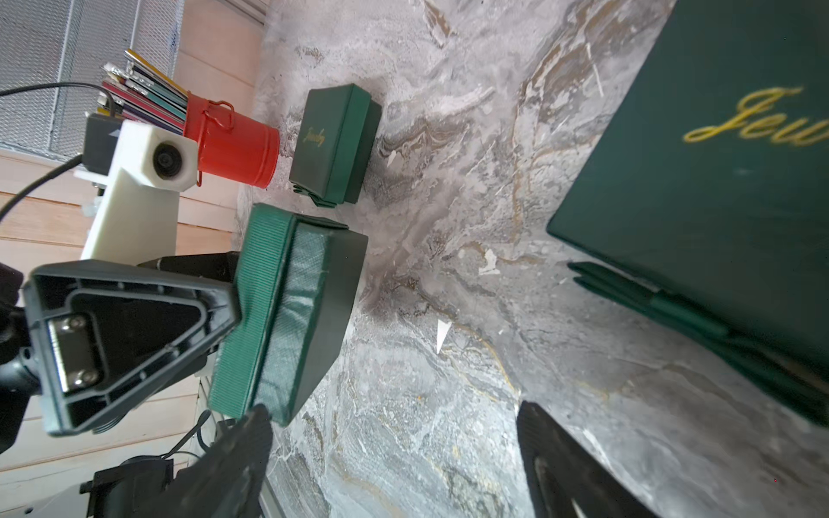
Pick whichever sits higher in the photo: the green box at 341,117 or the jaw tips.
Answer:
the green box at 341,117
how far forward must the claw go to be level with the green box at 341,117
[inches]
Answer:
approximately 7 in
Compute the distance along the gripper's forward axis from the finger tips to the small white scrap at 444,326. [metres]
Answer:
approximately 0.08 m
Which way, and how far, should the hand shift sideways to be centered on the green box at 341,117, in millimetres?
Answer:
left: 46 mm
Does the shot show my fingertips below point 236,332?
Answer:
yes
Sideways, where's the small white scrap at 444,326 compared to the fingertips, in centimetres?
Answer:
right: 3 cm
